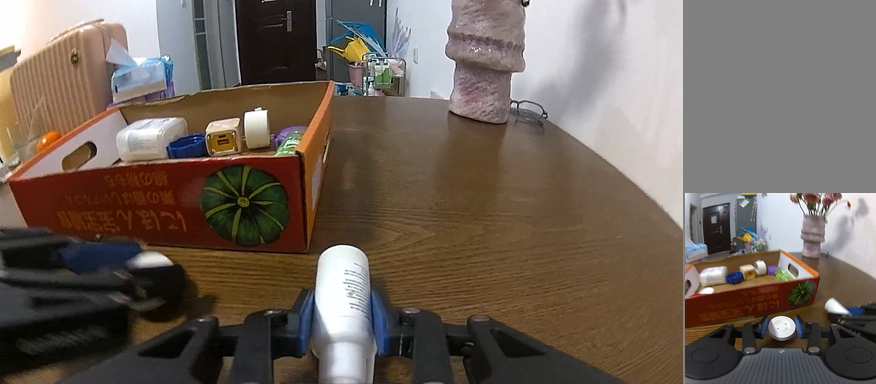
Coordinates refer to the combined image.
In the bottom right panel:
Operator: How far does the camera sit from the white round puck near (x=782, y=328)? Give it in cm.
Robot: 14.5 centimetres
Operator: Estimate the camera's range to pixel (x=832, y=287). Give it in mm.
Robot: 301 millimetres
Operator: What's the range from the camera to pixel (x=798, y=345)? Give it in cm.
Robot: 15.0 centimetres
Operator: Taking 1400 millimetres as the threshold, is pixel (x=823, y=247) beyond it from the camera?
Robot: no
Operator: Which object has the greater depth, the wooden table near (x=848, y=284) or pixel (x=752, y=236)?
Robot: pixel (x=752, y=236)
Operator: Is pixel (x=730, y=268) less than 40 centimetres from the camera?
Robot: yes
